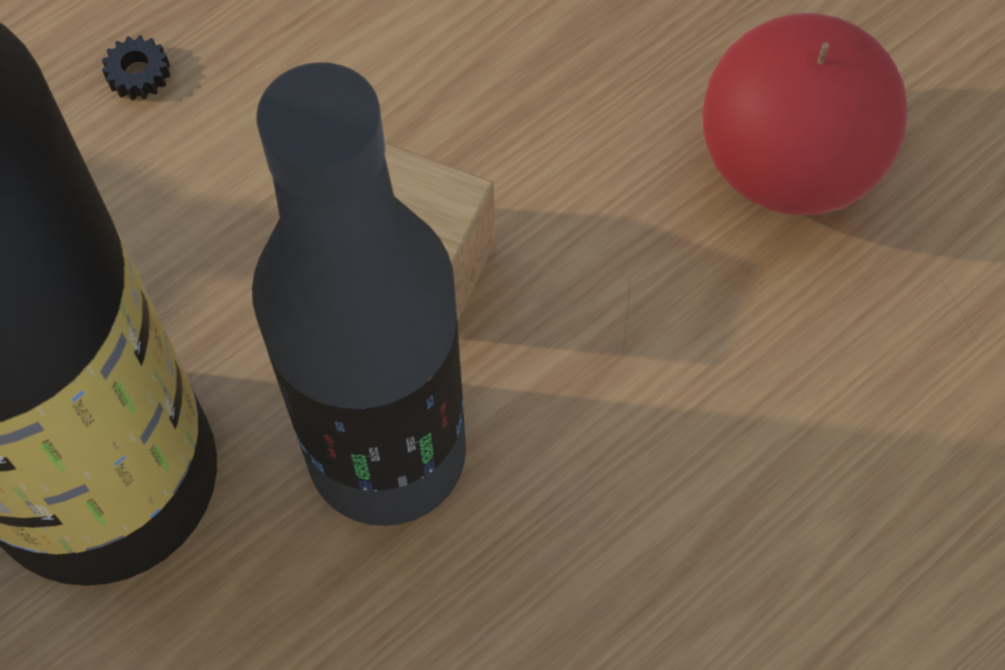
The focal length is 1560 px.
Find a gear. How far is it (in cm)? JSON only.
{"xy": [130, 56], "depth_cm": 65.5}
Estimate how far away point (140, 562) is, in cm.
55.7
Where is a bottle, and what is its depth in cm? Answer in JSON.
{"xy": [356, 305], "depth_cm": 42.8}
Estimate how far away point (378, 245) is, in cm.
41.5
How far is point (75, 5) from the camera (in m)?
0.672
